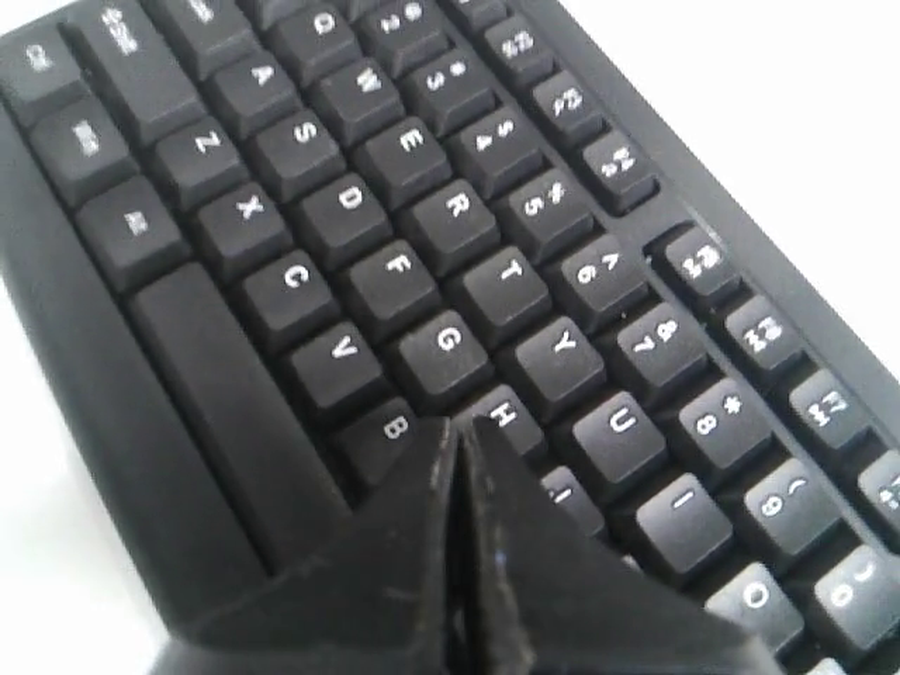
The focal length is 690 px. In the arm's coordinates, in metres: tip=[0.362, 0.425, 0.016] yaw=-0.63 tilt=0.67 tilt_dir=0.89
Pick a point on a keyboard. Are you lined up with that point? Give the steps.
Keyboard: at (360, 218)
Where the gripper would land if lowered straight down: (454, 506)
Gap right in the image ≈ -0.021 m
Gap up in the image ≈ 0.059 m
Image right, in the arm's axes = (cos(yaw), sin(yaw)) = (cos(-0.63), sin(-0.63)) = (0.808, -0.589)
Image up, in the arm's axes = (-sin(yaw), cos(yaw)) = (0.589, 0.808)
Move = gap right × image right + gap up × image up = -0.021 × (0.808, -0.589) + 0.059 × (0.589, 0.808) = (0.018, 0.060) m
Target = tip + move = (0.362, 0.425) + (0.018, 0.060) = (0.380, 0.485) m
Length of the move = √(0.018² + 0.060²) = 0.063 m
Lined up (within 0.02 m)? 0.063 ≥ 0.02, so no
